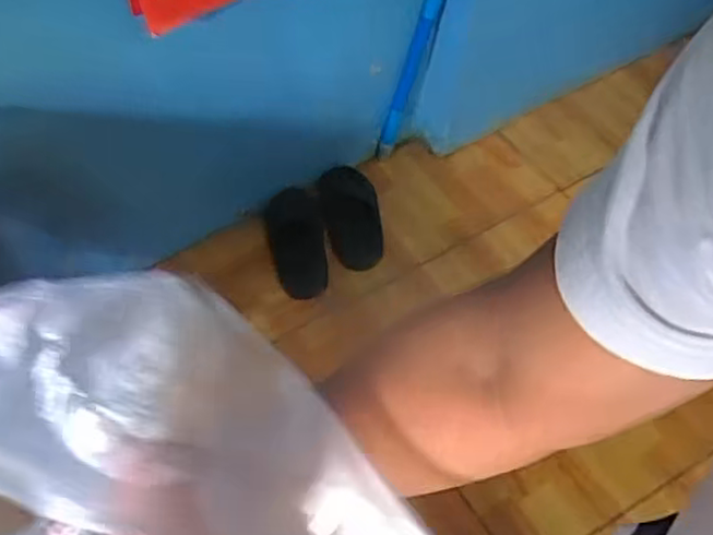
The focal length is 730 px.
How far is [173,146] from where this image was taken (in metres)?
1.47

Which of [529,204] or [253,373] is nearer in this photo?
[253,373]

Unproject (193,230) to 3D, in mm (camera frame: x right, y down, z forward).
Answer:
(-396, -89, 1740)

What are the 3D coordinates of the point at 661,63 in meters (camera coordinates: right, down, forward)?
(0.823, -0.553, 2.065)

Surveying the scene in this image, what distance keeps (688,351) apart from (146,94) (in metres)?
1.17

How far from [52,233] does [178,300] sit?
1.16 metres

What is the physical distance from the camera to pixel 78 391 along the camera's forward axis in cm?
44.0

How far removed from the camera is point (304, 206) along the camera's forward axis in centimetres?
164.1

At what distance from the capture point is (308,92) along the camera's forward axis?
154.6 cm

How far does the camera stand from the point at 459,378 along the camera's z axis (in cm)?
40.4

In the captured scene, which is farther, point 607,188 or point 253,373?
point 253,373

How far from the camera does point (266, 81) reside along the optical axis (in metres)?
1.45

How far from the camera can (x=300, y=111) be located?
158.8 cm

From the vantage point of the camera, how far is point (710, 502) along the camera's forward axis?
46.1 cm

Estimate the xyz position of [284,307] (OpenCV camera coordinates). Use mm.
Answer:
(-153, 84, 1523)

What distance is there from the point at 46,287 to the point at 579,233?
30.9cm

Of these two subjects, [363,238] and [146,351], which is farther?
[363,238]

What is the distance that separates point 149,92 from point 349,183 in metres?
0.57

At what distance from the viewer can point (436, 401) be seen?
0.41m

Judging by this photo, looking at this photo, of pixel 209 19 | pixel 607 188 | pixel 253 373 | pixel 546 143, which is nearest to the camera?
pixel 607 188

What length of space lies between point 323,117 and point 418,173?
279mm

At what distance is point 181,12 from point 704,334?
1.01 m

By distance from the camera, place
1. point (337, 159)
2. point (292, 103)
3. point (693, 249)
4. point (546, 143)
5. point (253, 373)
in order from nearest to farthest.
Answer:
1. point (693, 249)
2. point (253, 373)
3. point (292, 103)
4. point (337, 159)
5. point (546, 143)
